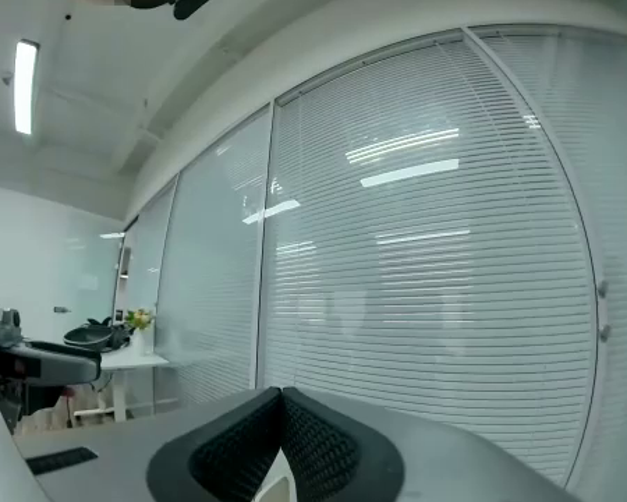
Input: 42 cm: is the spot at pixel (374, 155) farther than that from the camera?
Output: Yep
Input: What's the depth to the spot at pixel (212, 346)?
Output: 84.9 cm
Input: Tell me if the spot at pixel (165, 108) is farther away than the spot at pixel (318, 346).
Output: Yep
